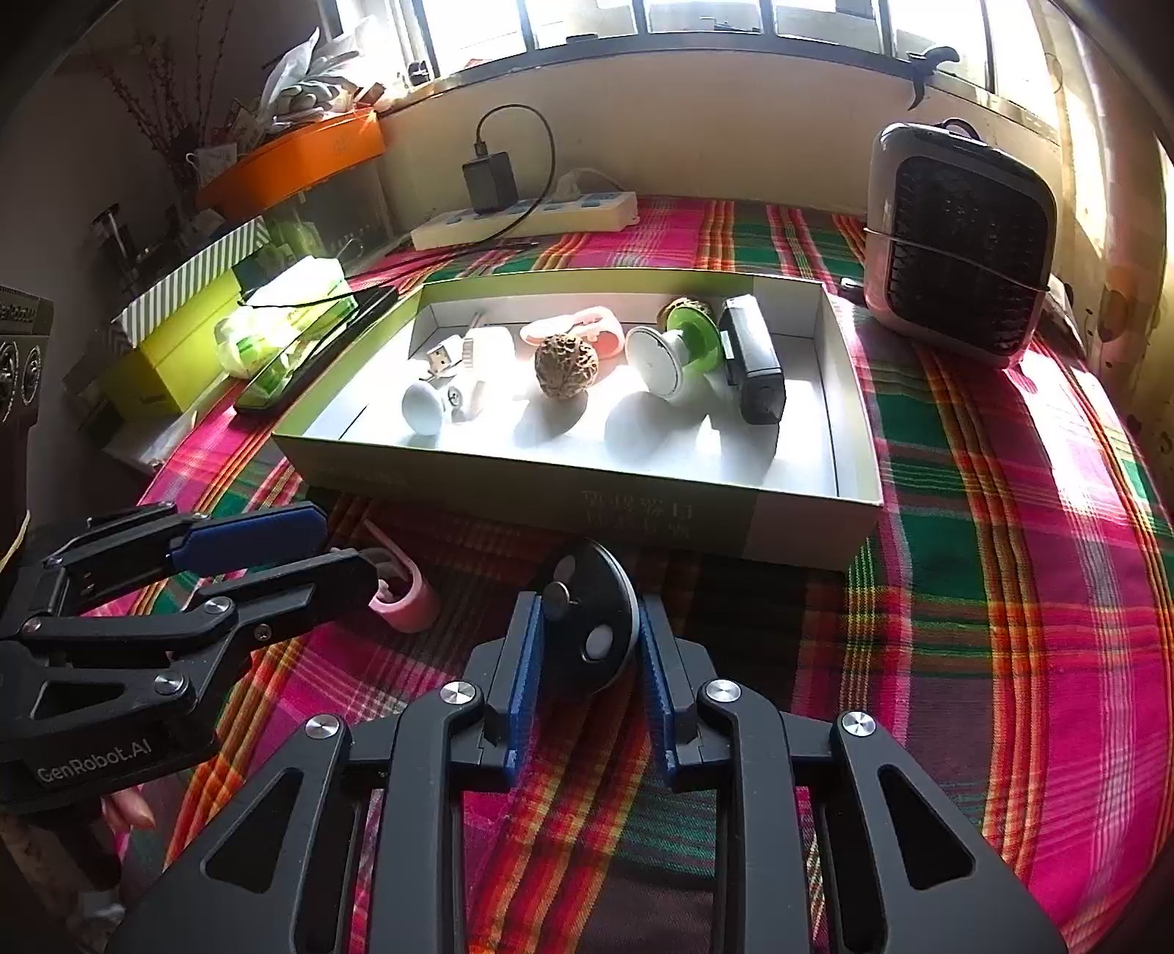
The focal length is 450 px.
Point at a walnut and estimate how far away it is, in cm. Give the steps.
Location: (564, 359)
Opposite edges: (556, 334), (577, 396)
Size in the image = √((577 − 556)² + (396 − 334)²) = 65 px
True size ≈ 2.9 cm
Distance from the camera = focal length × true size / size in the image = 450 × 2.9 / 65 = 20.1 cm
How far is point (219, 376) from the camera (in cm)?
35.9
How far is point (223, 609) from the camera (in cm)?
7.6
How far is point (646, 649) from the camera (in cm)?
9.7
